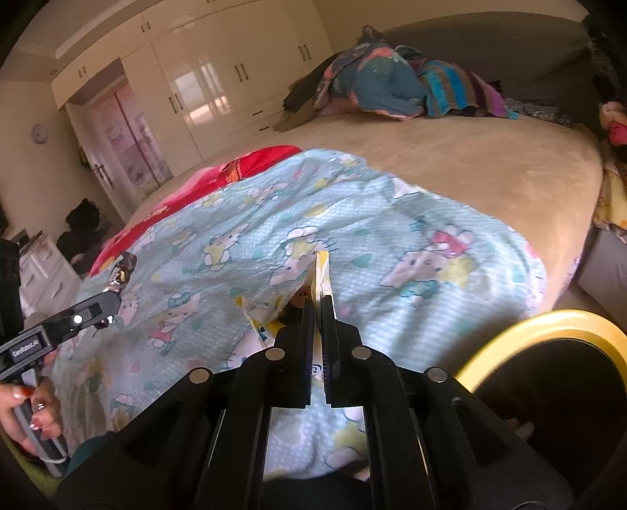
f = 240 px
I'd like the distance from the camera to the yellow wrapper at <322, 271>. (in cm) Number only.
12.4
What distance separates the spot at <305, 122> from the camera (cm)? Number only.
145.0
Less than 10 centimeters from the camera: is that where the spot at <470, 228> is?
No.
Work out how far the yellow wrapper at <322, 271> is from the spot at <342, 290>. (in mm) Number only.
144
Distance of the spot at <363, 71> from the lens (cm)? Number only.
77.7
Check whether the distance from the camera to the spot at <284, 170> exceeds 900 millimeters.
No.
